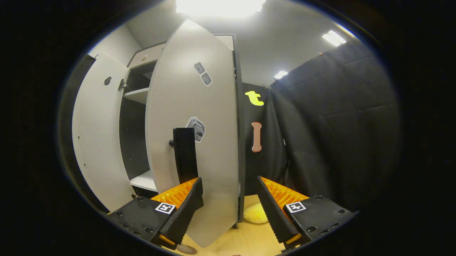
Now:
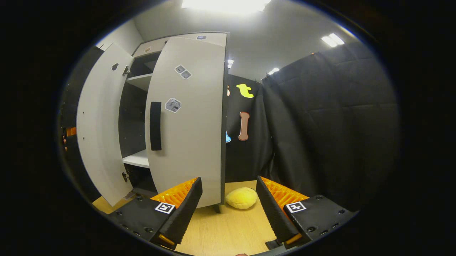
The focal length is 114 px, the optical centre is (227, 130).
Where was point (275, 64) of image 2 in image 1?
[281, 67]
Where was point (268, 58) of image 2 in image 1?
[273, 62]
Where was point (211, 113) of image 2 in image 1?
[226, 135]
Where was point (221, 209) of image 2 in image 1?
[238, 224]
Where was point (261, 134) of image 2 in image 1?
[275, 143]
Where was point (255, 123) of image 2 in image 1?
[268, 133]
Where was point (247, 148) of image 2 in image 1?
[261, 160]
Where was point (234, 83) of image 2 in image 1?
[242, 91]
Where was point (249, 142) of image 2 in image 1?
[262, 153]
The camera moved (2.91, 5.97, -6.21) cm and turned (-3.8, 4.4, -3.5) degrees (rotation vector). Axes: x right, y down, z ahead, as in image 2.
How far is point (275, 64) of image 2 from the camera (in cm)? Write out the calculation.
Match in image 1: (281, 67)
Lens distortion: too large to triangulate
Depth by eye: about 139.4 cm
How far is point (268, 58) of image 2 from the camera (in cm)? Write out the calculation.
Match in image 1: (273, 62)
Lens distortion: too large to triangulate
Depth by eye: about 136.8 cm
